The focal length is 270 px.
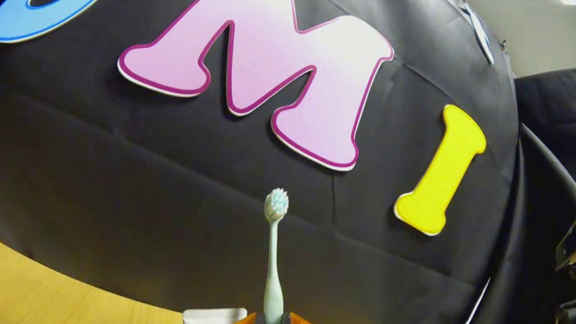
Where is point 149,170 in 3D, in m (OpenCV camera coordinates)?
(-0.169, 0.006, 0.290)

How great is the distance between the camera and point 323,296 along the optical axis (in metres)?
0.383

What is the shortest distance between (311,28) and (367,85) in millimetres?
135

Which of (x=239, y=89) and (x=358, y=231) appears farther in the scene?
(x=358, y=231)

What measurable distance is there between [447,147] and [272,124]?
14.69 inches

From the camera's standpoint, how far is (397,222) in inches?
16.97

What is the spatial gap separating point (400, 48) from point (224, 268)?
1.745ft

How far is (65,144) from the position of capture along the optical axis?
0.798 ft

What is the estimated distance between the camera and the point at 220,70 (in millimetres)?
312

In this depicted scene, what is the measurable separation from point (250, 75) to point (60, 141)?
0.266 metres

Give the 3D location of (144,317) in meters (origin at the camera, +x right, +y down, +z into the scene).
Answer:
(-0.196, 0.230, 0.255)

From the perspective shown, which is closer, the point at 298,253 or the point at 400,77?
the point at 298,253

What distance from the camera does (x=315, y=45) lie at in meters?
0.358

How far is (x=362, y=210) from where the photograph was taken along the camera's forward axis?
0.401 metres

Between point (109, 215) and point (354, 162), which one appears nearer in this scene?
point (109, 215)

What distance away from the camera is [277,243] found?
350mm

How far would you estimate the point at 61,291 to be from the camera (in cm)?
20.7

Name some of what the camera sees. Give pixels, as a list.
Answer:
- pale toothbrush [274,259]
